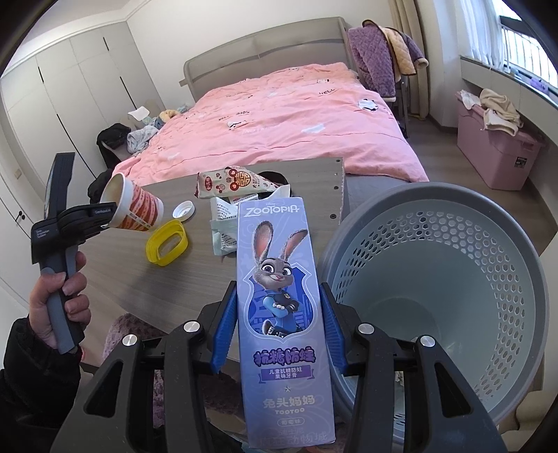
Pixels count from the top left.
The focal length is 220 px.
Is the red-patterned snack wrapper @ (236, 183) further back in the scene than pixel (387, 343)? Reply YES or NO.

YES.

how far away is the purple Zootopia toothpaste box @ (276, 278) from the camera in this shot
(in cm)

11.1 centimeters.

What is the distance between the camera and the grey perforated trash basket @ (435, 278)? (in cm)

26.3 centimeters.

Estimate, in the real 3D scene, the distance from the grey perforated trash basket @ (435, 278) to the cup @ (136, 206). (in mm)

432 millimeters.

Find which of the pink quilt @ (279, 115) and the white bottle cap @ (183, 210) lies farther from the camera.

The pink quilt.

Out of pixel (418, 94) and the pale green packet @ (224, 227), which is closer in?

The pale green packet @ (224, 227).

